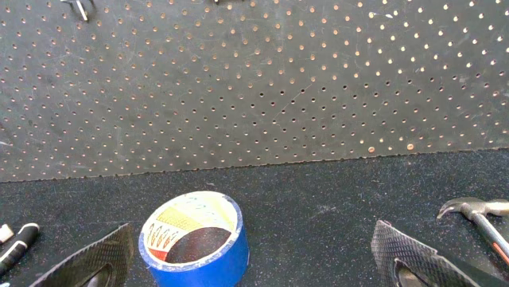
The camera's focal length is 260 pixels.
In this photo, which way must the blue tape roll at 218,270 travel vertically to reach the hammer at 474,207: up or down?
up
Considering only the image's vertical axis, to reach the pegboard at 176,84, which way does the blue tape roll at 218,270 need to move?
up
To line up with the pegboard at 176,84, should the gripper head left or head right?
left
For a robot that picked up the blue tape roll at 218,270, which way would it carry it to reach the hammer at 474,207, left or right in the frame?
right
